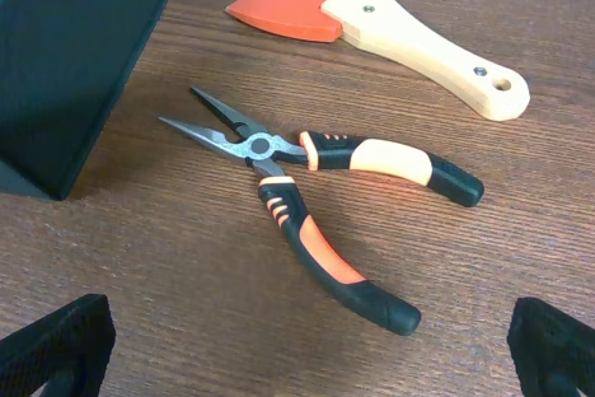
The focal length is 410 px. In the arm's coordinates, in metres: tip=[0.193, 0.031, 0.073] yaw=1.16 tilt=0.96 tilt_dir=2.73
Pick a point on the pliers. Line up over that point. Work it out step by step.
Pliers: pixel (327, 150)
Going straight down, the gripper lands at: (311, 357)
Offset right in the picture ≈ 0.007 m
Offset up in the picture ≈ 0.091 m
Picture right, in the arm's axes = (cos(yaw), sin(yaw)) = (cos(1.16), sin(1.16)) = (0.399, 0.917)
Picture up, in the arm's axes = (-sin(yaw), cos(yaw)) = (-0.917, 0.399)
Move = offset right × picture right + offset up × picture up = 0.007 × (0.399, 0.917) + 0.091 × (-0.917, 0.399) = (-0.081, 0.043) m
Goal = tip + move = (0.193, 0.031) + (-0.081, 0.043) = (0.112, 0.074) m
Length of the move = √((-0.081)² + 0.043²) = 0.092 m
Lined up to begin with (within 0.02 m)? 0.092 ≥ 0.02, so no
